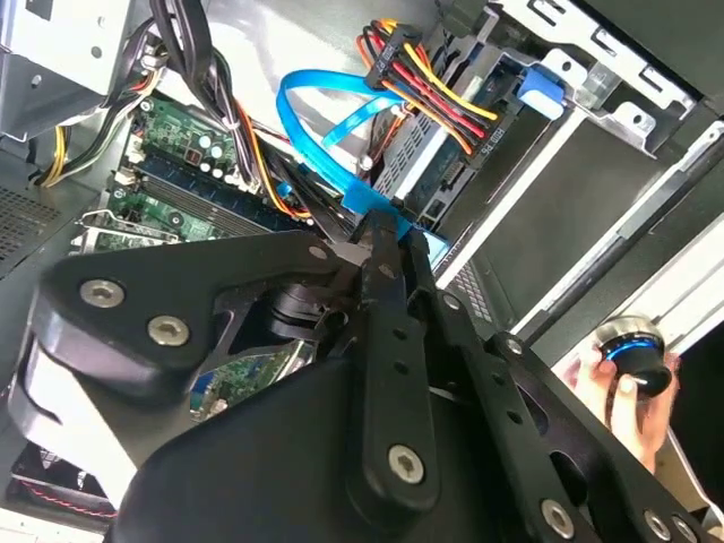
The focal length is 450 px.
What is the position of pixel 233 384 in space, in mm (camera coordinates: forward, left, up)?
(438, 123, -112)

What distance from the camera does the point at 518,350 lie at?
0.12 meters

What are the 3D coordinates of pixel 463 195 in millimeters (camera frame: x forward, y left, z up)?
(186, -43, 31)

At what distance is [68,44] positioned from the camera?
0.479ft

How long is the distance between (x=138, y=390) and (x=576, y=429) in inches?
3.50

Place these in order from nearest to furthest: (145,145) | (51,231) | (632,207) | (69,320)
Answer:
(69,320)
(632,207)
(51,231)
(145,145)

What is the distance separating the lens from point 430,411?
7.5cm

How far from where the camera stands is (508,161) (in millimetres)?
179

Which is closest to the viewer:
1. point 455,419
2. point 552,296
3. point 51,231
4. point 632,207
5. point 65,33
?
point 455,419

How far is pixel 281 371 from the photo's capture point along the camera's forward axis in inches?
13.09

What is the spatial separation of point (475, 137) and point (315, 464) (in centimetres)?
13.9

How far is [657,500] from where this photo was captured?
0.278 feet

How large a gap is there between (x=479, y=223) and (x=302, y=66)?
0.18 metres

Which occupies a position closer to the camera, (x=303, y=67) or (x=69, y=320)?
(x=69, y=320)

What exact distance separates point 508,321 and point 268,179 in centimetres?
16.3

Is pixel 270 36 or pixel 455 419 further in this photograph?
pixel 270 36

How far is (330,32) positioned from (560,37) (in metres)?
0.19

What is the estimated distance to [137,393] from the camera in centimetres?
6.5

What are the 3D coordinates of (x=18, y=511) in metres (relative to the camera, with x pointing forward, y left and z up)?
(0.283, 0.217, -0.154)

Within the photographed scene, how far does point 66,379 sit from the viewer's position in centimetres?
6.5

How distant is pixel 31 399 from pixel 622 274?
196 mm

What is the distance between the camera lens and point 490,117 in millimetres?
164
